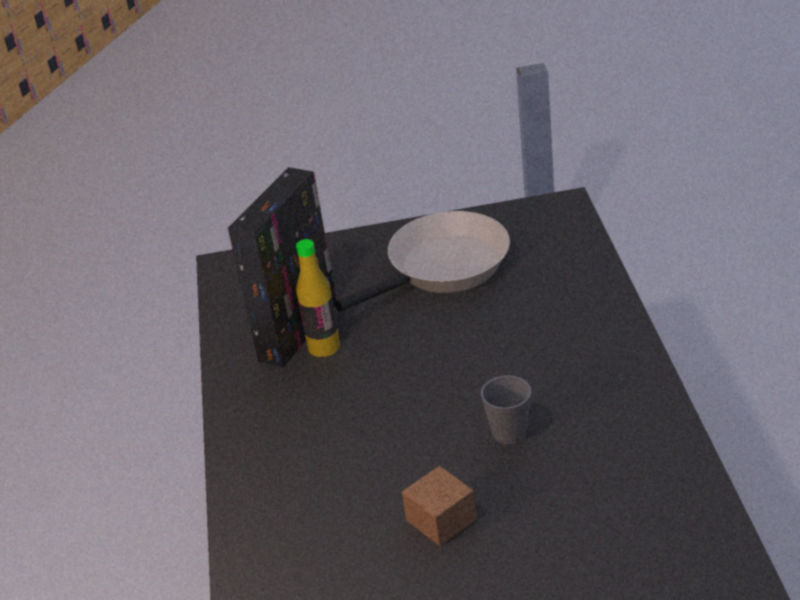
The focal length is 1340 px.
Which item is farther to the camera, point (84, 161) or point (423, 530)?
point (84, 161)

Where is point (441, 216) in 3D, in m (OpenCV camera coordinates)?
(0.084, -0.170, 2.721)

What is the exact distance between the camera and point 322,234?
248.5 cm

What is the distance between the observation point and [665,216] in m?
3.906

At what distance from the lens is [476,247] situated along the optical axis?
8.794 feet

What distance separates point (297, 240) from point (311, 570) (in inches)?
24.95

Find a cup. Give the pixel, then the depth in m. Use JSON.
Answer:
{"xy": [507, 407], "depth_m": 2.161}

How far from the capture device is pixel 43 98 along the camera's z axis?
16.330ft

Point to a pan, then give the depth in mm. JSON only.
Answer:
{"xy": [440, 255], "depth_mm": 2673}

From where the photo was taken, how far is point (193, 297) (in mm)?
3850

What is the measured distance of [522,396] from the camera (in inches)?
87.59

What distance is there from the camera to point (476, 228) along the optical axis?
2.705m

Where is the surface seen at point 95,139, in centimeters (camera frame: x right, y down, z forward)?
(-106.4, -56.1, 467.7)

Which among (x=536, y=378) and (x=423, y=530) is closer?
(x=423, y=530)

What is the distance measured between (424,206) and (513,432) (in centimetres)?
196.2

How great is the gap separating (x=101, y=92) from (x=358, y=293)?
109.44 inches

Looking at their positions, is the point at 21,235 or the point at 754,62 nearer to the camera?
the point at 21,235

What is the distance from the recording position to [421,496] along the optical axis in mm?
2058

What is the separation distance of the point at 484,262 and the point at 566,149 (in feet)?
5.643
